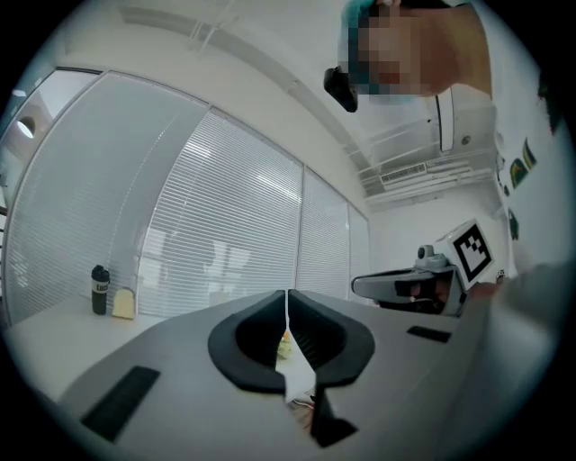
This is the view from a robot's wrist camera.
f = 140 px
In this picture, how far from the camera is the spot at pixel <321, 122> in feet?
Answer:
6.7 feet.
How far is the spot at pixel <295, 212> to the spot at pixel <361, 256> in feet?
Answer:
5.7 feet.
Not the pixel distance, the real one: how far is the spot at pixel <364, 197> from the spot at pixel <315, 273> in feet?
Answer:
8.4 feet.
